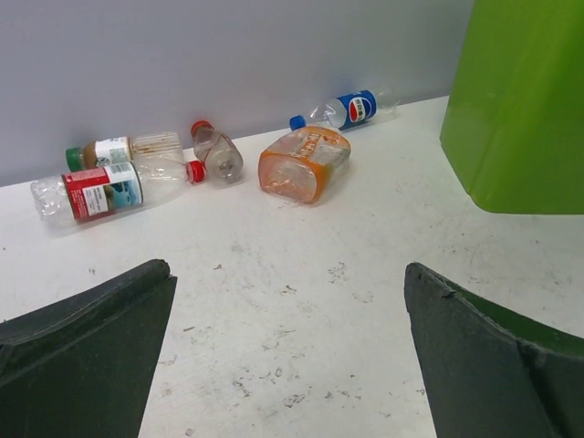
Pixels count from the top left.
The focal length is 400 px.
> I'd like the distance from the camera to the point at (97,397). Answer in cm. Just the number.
9.5
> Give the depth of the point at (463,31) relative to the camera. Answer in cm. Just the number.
81.0
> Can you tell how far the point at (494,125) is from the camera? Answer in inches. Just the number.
21.6
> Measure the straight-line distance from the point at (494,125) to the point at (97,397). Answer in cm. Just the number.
58.8
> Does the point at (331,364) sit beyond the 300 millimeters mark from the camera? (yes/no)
Yes.
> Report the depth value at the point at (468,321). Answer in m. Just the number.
0.090
